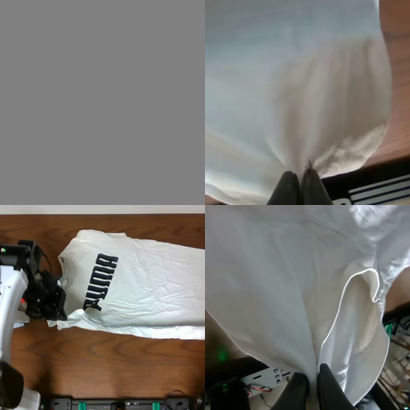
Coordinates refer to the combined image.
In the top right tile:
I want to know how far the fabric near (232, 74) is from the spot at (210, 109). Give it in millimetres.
42 millimetres

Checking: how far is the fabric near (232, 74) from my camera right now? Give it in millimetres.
214 millimetres

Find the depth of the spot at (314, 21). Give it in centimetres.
19.0 centimetres

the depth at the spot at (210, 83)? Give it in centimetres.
21.8 centimetres

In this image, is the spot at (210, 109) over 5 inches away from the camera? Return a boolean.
True

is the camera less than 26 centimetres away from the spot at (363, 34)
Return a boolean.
True

